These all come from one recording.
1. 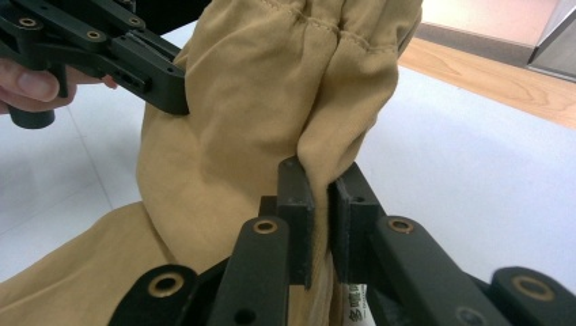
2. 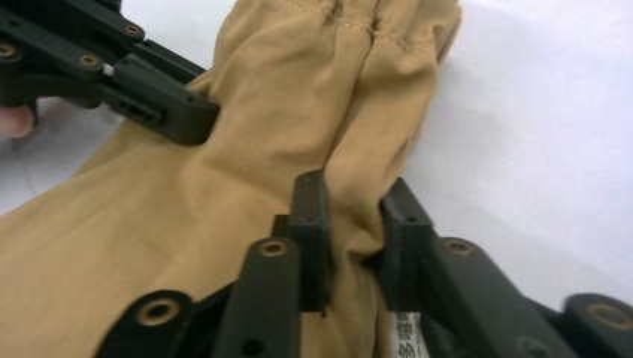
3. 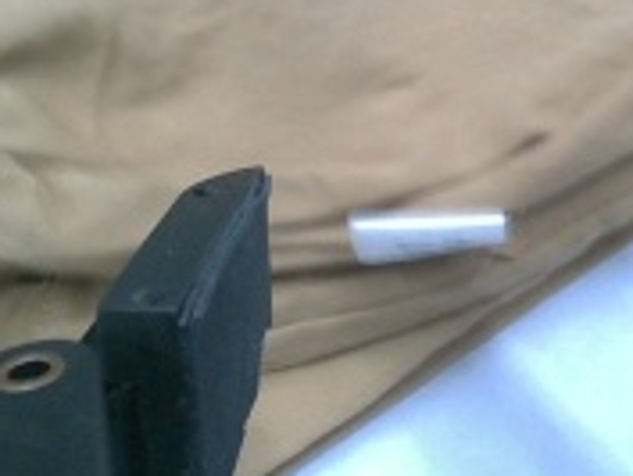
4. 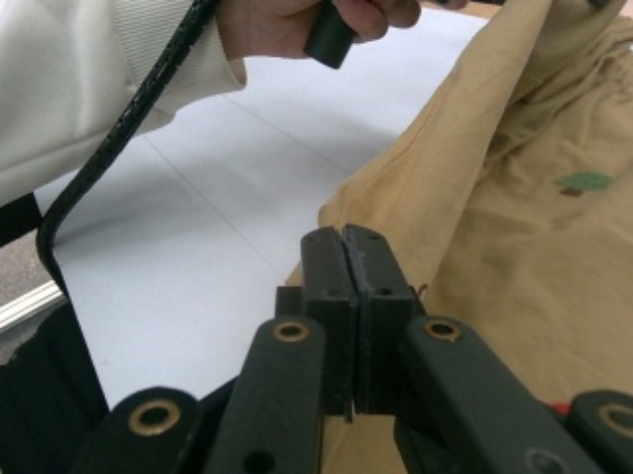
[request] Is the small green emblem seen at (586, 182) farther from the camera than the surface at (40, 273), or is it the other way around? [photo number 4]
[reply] The surface at (40, 273)
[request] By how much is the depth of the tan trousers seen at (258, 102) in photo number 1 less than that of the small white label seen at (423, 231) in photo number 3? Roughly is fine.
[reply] 2 inches
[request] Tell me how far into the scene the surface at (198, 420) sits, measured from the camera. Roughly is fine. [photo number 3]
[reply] 3 inches
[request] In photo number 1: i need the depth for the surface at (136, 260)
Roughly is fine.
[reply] 7 inches
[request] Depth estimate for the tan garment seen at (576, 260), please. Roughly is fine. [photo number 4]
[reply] 9 inches
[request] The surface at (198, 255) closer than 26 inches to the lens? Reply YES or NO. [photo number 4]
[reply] YES
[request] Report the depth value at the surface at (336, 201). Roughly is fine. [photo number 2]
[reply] 4 inches
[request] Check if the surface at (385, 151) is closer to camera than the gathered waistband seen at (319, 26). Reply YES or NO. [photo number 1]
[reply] NO
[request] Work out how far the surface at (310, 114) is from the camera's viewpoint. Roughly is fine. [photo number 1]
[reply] 4 inches
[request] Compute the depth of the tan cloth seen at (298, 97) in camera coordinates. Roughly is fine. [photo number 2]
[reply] 4 inches
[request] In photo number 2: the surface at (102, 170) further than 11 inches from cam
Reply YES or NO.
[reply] NO
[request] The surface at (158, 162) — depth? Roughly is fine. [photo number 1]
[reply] 6 inches
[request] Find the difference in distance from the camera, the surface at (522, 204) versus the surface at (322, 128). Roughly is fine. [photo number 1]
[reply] 4 inches
